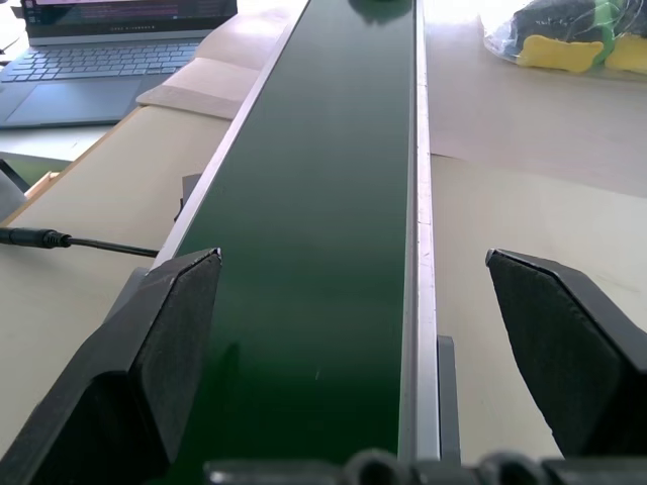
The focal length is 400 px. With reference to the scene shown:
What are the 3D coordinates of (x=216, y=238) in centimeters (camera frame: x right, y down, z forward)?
(-3.5, -0.2, 13.3)

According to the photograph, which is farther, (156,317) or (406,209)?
(406,209)

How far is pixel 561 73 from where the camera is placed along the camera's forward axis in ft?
1.274

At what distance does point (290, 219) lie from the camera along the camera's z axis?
0.452 feet

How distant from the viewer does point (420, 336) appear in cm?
11.0

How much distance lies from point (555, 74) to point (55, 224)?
1.458 ft

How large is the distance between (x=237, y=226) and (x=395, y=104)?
0.099 meters

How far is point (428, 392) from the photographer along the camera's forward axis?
99 millimetres

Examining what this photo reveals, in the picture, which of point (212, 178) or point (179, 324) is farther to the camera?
point (212, 178)

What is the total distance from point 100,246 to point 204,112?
0.153 metres

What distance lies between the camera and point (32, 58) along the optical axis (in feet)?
1.849

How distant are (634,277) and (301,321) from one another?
0.207 m

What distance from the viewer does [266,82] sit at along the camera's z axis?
20.1 cm

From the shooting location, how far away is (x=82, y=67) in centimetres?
54.6

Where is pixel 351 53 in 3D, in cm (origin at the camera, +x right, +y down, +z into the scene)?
(1.6, -10.7, 22.1)

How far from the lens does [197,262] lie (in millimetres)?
90

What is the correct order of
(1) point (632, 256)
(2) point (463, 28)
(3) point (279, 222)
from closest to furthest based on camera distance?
(3) point (279, 222) → (1) point (632, 256) → (2) point (463, 28)

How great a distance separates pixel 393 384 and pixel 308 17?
0.243 m

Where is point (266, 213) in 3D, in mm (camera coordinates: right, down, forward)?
(-20, -11, 140)

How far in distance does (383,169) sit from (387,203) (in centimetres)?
1.9

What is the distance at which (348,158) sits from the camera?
0.160 metres

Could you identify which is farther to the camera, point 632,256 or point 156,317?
point 632,256

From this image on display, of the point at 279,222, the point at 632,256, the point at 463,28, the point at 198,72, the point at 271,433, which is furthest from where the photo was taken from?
the point at 463,28
